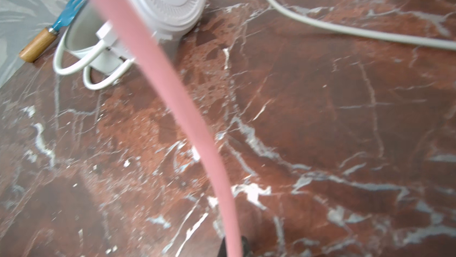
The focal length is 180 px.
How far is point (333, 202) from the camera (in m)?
0.100
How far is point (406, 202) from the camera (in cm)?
9.0
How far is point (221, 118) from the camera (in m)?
0.151
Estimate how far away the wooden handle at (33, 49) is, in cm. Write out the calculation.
Physical size: about 7.9 cm
Edges: (23, 60), (51, 32)
Apparent size = sqrt((51 - 23)^2 + (60 - 32)^2) = 40 px
Depth = focal length * physical size / apparent size = 180 * 7.9 / 40 = 35.5 cm
